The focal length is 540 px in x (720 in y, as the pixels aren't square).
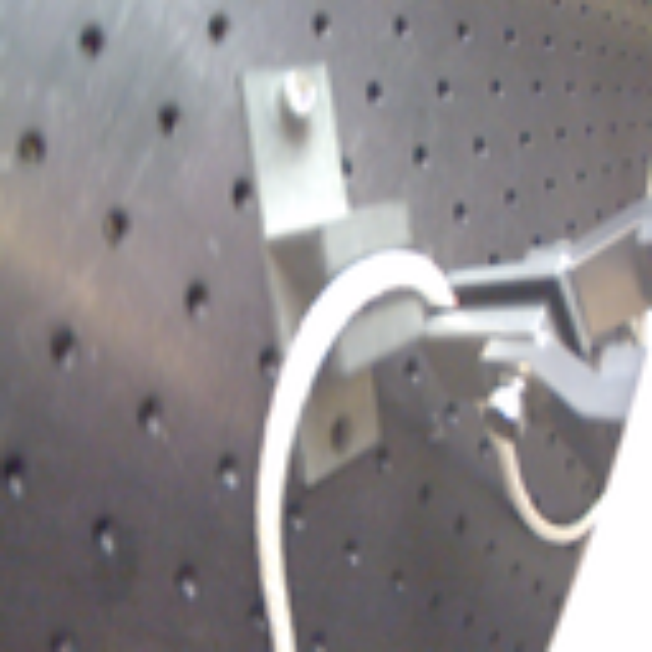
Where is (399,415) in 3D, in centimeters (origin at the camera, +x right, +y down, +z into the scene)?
(2.2, 2.1, 17.1)

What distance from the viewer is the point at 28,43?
0.101 meters

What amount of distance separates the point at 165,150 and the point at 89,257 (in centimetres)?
2.7

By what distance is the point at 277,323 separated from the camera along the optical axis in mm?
140

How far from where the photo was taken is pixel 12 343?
10.2 cm

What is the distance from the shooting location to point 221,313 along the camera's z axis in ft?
0.435

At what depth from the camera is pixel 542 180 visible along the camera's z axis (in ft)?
0.734

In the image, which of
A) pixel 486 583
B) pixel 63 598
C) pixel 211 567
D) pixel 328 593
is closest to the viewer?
pixel 63 598

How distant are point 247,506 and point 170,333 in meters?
0.040

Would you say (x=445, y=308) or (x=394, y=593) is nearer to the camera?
(x=445, y=308)

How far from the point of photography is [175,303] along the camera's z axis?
0.125 metres

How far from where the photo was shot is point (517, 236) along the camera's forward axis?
0.692 feet

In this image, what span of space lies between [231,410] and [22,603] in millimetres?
63

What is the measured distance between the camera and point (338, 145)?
0.504 ft

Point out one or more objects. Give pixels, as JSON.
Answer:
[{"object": "small silver-grey metal clip bracket", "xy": [318, 216]}, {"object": "thin white flexible cable", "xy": [292, 389]}]

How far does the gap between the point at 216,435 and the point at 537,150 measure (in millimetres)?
170

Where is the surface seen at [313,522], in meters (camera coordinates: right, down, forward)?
(-0.005, 0.042, 0.151)

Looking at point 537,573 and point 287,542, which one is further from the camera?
point 537,573
